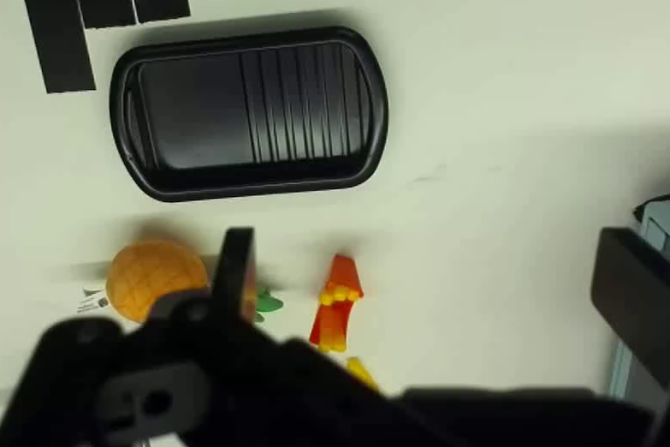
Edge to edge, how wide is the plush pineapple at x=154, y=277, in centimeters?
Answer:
6.3
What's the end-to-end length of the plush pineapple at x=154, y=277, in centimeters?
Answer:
9.6
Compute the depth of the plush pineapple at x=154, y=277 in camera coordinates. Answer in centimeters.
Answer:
60.5
